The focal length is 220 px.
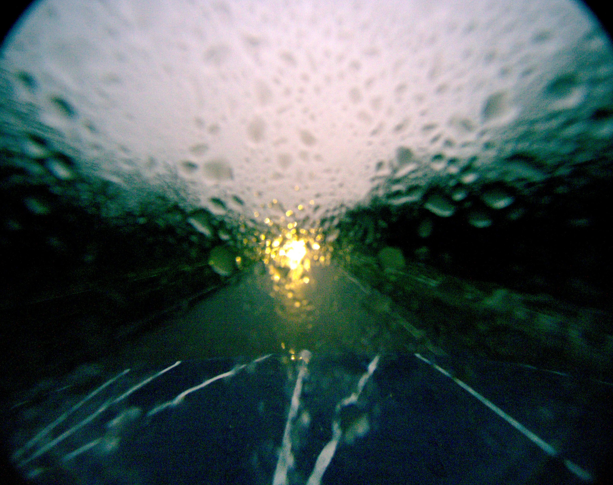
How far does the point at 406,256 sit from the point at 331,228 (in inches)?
1468

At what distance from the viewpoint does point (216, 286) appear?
28.6 ft

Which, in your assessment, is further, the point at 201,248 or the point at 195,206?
the point at 195,206

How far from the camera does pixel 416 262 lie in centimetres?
1608

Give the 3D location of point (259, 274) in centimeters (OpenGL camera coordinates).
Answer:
(-252, -156, -1130)

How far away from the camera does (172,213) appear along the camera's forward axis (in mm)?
23346

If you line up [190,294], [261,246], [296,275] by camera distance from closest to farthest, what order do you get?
[190,294] < [296,275] < [261,246]

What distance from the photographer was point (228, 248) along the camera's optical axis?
32.3 meters

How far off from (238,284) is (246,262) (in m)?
7.28

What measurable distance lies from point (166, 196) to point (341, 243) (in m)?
31.1

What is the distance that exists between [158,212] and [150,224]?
5.77 feet

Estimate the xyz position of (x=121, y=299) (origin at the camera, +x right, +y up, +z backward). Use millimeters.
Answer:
(-4084, -1200, -4731)

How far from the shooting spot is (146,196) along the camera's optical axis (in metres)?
25.6

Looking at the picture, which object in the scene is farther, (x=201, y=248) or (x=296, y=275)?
(x=201, y=248)

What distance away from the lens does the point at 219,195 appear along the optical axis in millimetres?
38450

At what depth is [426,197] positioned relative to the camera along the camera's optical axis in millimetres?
16345

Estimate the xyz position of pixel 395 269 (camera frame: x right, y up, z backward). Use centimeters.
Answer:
(511, -142, -1253)

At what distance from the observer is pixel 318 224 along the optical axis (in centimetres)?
6412

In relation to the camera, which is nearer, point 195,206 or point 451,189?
point 451,189

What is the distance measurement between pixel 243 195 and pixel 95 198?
2711 cm

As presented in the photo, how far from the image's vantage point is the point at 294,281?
8869 mm

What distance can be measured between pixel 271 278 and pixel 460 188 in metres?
11.7

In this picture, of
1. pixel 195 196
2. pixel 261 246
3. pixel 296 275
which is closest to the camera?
pixel 296 275
